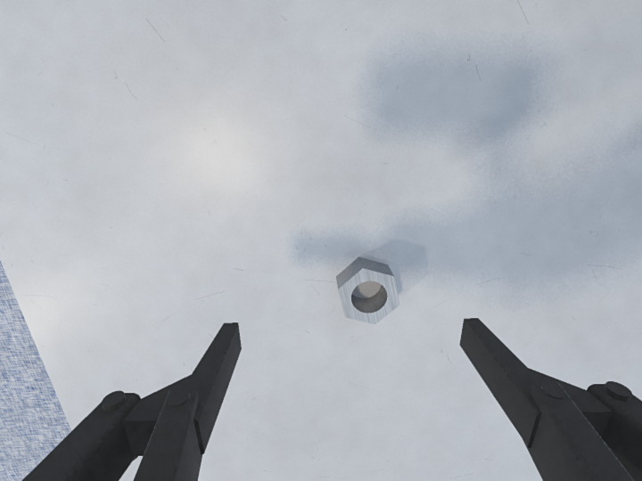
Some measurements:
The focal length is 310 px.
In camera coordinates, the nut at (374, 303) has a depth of 18.5 centimeters.
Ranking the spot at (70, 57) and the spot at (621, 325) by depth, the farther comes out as the spot at (621, 325).
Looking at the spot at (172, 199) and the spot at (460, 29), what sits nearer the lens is the spot at (460, 29).
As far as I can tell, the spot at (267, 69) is 15.1 centimeters from the camera.
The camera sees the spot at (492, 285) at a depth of 19.2 centimeters.
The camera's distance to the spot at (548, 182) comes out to 17.1 centimeters.
